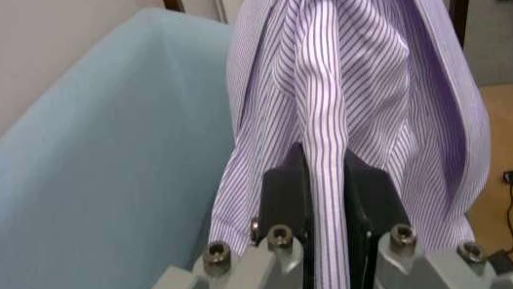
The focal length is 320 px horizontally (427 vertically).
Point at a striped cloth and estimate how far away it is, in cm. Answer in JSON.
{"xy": [321, 85], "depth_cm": 13.4}
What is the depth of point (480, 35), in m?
1.716
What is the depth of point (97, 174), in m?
0.564
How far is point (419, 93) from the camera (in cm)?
17.7
